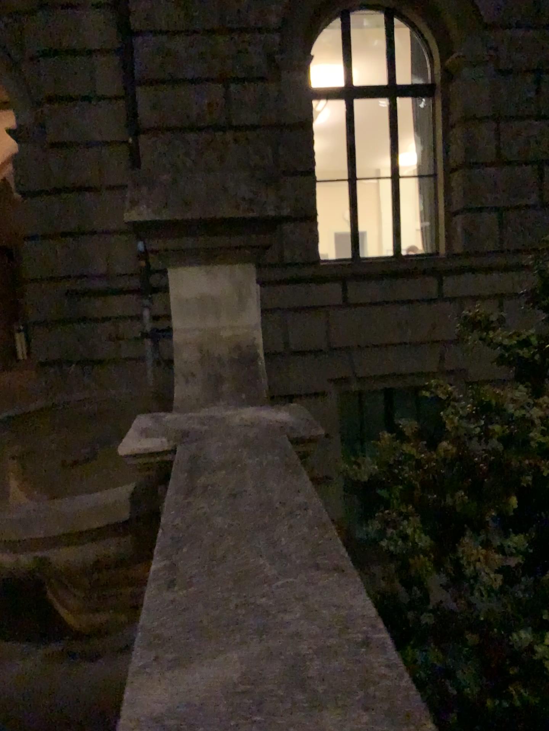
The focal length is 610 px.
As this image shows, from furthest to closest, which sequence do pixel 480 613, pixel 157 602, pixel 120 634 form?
1. pixel 120 634
2. pixel 480 613
3. pixel 157 602

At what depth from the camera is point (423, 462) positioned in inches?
82.3

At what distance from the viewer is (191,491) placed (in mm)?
1420

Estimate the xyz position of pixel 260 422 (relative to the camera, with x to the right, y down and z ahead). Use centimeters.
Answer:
(-4, 21, 198)

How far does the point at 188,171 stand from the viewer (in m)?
2.96

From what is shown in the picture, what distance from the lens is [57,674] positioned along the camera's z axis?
247 cm

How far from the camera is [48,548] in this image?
7.49ft

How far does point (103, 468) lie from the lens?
7.84 feet

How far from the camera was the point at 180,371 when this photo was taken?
2709mm

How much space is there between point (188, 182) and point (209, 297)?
1.79 feet

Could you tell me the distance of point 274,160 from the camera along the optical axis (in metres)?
2.92

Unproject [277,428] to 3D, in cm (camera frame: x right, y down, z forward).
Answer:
(1, 22, 191)

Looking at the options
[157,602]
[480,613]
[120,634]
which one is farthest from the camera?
[120,634]

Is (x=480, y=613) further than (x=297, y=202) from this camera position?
No

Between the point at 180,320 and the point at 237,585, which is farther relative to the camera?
the point at 180,320

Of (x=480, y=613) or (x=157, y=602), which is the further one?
(x=480, y=613)

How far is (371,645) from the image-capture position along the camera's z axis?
80 centimetres

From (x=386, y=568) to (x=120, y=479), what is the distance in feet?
3.82

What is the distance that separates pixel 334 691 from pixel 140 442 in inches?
54.8

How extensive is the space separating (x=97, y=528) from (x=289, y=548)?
1.40 m

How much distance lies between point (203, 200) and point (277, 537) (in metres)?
1.98

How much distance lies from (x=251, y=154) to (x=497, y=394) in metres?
1.75

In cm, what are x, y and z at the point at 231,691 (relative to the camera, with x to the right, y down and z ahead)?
(-5, 38, 70)
